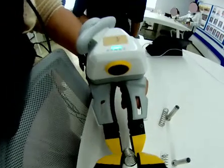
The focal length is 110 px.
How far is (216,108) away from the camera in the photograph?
25.7 centimetres

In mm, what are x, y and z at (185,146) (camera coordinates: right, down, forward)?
(179, 151, 183)

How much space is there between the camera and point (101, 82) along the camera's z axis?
14.8 centimetres

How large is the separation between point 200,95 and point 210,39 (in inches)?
126.66

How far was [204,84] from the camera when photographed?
35.0cm

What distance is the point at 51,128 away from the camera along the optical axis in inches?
7.40

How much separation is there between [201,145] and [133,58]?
293 millimetres

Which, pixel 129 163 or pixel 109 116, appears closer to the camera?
pixel 129 163

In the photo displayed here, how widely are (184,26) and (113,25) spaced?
2474mm

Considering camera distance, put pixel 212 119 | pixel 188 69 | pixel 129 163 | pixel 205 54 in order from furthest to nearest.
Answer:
pixel 205 54
pixel 188 69
pixel 212 119
pixel 129 163

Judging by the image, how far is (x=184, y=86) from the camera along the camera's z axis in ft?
1.089

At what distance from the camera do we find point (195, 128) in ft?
0.707

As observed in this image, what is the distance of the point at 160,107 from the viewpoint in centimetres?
27.1

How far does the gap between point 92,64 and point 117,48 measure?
30 millimetres

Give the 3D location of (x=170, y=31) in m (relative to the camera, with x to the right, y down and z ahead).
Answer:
(1.122, -1.139, 1.774)

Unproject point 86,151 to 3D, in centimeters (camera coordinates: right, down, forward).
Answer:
(-6.1, 14.2, 19.6)

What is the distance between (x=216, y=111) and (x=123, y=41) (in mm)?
421

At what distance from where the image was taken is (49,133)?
177 mm

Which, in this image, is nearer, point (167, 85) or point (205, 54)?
point (167, 85)

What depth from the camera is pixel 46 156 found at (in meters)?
0.144

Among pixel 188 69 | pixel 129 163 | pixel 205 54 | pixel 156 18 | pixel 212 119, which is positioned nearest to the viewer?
pixel 129 163

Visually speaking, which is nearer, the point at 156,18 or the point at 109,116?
the point at 109,116

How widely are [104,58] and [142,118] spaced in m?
0.095
